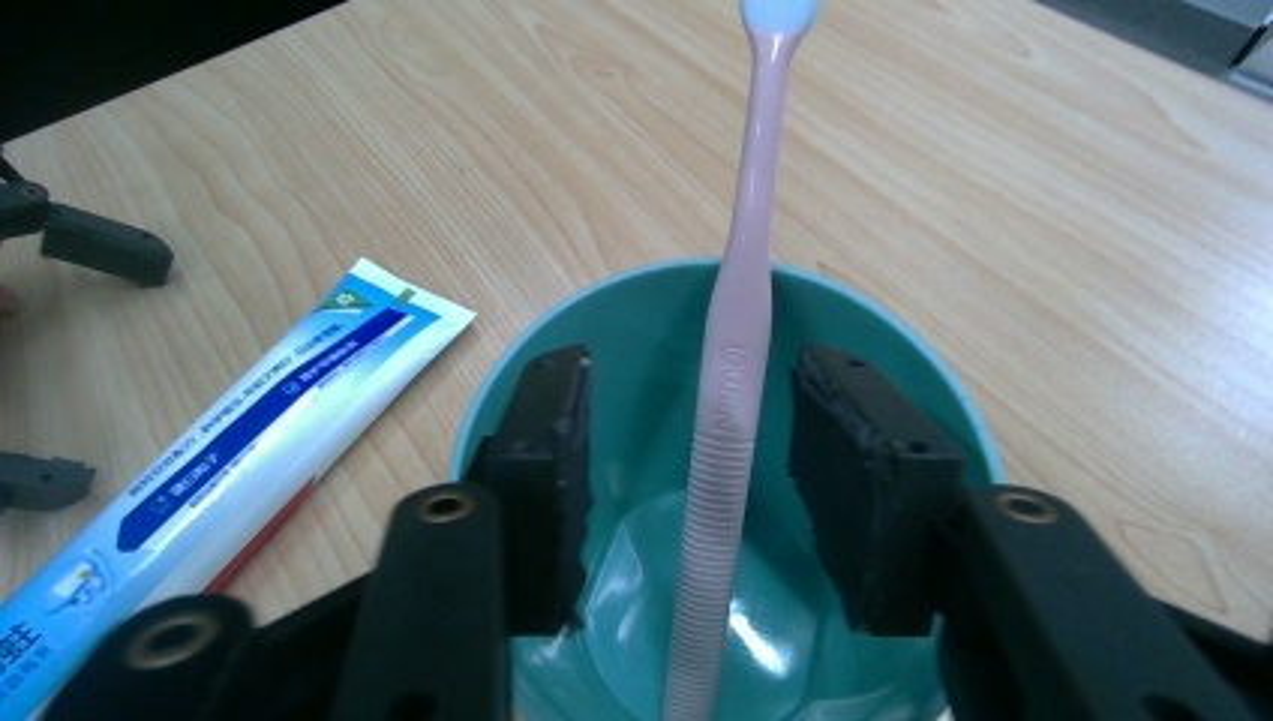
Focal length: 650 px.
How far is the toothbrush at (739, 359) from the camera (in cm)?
12.4
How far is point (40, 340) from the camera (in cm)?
26.3
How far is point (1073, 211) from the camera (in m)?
0.25
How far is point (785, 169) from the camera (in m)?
0.28
